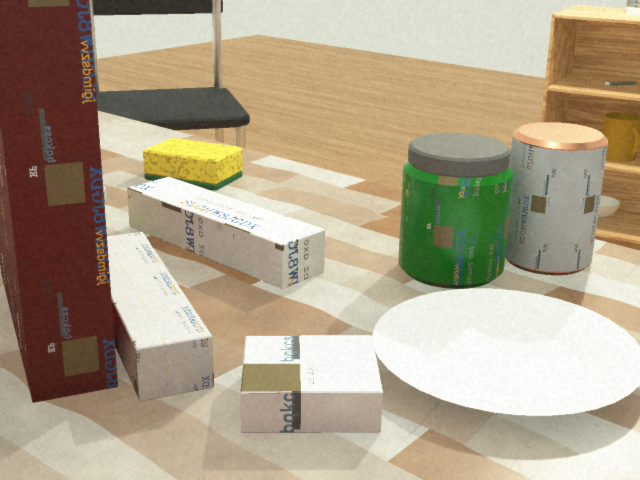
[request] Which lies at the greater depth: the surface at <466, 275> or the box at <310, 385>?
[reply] The surface at <466, 275>.
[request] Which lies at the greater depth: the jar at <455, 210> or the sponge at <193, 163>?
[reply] The sponge.
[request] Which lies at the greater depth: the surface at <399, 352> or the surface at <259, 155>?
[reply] The surface at <259, 155>.
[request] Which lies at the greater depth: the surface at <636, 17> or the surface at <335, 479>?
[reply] The surface at <636, 17>.
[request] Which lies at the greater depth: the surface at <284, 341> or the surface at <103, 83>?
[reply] The surface at <103, 83>.
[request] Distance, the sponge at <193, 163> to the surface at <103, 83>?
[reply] 175.0 inches.
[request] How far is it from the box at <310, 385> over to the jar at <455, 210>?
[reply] 8.7 inches.
